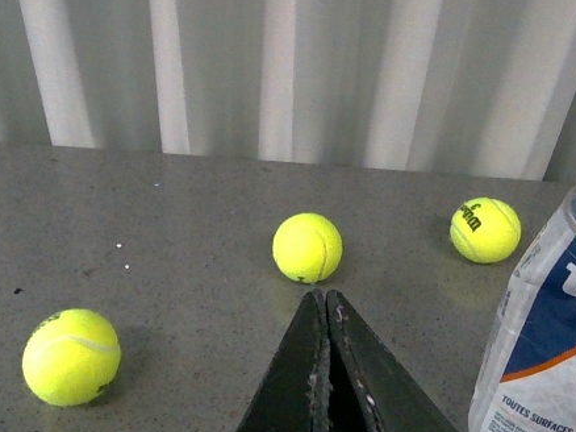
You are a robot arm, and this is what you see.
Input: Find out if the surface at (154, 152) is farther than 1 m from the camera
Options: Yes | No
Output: No
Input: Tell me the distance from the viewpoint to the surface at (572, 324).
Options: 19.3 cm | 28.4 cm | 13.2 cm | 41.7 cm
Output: 28.4 cm
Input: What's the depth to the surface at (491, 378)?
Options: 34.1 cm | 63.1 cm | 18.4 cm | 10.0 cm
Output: 34.1 cm
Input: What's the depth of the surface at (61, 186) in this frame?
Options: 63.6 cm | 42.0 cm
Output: 63.6 cm
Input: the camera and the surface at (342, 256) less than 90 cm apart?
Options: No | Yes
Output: Yes
